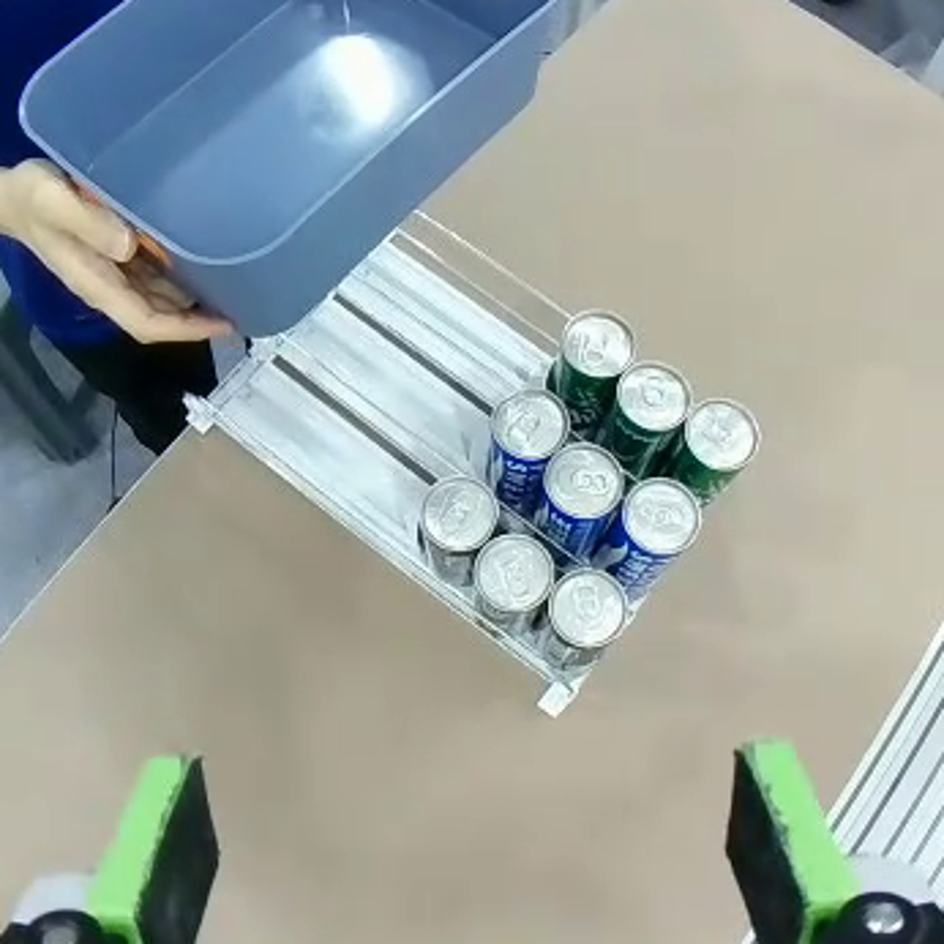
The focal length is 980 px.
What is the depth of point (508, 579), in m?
0.625
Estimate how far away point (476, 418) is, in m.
0.788
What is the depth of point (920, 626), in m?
0.745
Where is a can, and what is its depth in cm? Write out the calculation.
Position in the image: (582, 487)
Endpoints: (544, 480), (609, 515)
Apparent size = √((609 − 544)² + (515 − 480)²) = 74 px
Real size ≈ 4.7 cm
Distance = focal length × real size ÷ apparent size = 980 × 4.7 ÷ 74 = 62.2 cm
